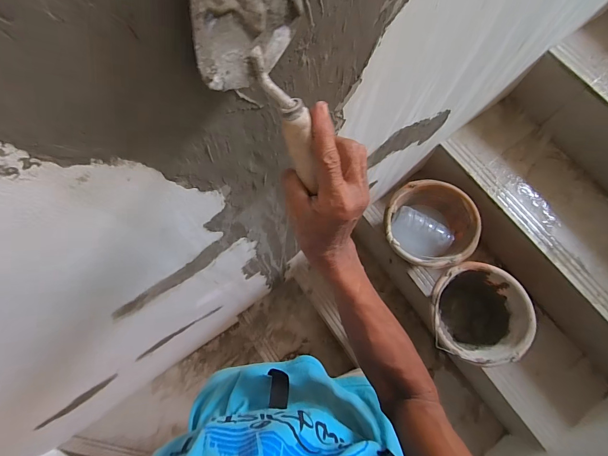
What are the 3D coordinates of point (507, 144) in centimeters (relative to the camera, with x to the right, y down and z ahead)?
(58.7, -24.0, 93.6)

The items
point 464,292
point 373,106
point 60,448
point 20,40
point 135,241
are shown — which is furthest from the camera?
point 60,448

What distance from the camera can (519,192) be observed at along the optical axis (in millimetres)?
888

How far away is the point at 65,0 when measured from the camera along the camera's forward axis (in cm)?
15.8

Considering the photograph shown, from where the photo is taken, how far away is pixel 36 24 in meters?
0.158

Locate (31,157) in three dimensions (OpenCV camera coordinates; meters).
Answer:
(-0.181, -0.047, 0.215)

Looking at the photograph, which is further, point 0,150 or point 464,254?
point 464,254

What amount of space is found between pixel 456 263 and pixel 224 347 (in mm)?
1040

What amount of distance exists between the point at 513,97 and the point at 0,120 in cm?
113.3

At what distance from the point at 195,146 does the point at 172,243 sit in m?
0.179

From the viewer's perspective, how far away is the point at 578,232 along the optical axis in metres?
0.913

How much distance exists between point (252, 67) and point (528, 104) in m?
0.968

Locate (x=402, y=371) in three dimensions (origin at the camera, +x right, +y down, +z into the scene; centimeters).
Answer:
(11.7, 17.1, 38.6)

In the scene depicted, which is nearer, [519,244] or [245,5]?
[245,5]

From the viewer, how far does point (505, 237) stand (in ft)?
3.098

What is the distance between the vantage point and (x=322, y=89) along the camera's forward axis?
0.352 metres

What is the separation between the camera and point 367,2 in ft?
0.931

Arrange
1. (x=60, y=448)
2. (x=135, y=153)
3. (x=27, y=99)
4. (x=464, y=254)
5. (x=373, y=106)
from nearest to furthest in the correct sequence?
(x=27, y=99) → (x=135, y=153) → (x=373, y=106) → (x=464, y=254) → (x=60, y=448)

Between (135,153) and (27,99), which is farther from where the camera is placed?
(135,153)

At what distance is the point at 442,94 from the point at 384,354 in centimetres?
48.0

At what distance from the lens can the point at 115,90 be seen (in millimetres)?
210

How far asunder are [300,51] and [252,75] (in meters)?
0.062

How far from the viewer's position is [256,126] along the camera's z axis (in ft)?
1.109
